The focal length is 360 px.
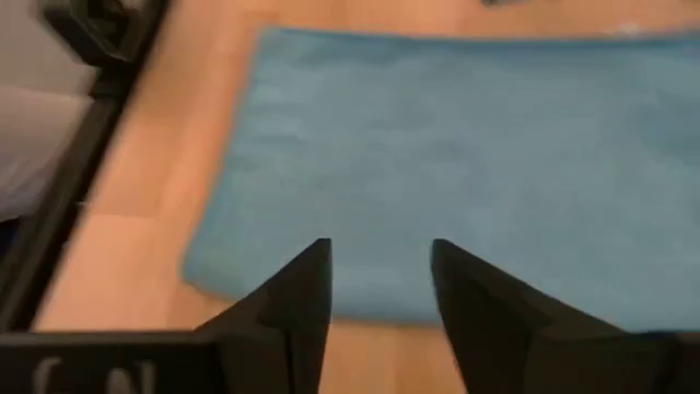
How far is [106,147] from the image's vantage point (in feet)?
0.73

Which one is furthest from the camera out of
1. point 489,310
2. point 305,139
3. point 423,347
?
point 305,139

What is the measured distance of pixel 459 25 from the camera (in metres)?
0.26

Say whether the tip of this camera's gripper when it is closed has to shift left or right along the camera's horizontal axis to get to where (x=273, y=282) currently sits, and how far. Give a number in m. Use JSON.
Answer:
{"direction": "left", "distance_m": 0.027}

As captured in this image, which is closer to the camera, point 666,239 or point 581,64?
point 666,239

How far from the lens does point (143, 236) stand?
19.7 cm

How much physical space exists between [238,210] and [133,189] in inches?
2.65

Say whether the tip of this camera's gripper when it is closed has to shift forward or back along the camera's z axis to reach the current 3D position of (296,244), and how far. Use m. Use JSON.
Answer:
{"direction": "forward", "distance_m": 0.083}

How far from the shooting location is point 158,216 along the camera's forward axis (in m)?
0.20

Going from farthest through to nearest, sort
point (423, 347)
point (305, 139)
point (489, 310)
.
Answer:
point (305, 139) → point (423, 347) → point (489, 310)

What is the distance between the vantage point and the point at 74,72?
0.810 feet

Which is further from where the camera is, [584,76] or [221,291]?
[584,76]

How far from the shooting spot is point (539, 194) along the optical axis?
20.0 centimetres

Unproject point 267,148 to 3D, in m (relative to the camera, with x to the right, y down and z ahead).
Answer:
(-0.052, -0.031, 0.220)

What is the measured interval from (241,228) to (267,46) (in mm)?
142

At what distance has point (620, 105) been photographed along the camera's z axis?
0.23 metres

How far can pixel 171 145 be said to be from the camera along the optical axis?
22.3 centimetres

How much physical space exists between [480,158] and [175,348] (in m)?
0.20

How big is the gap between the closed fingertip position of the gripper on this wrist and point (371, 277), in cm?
7.6

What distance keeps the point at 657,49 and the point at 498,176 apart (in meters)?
0.16

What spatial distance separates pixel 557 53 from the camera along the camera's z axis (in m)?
0.25

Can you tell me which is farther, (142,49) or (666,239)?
(142,49)

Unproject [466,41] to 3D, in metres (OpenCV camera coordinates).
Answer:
(0.083, -0.113, 0.255)

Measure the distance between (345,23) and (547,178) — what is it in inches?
7.11

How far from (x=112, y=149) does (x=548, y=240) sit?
0.27m

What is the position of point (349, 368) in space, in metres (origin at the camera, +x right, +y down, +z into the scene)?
(-0.001, 0.080, 0.166)

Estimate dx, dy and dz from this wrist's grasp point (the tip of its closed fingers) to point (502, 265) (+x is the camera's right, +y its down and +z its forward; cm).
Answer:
(6.8, 1.6, 7.4)
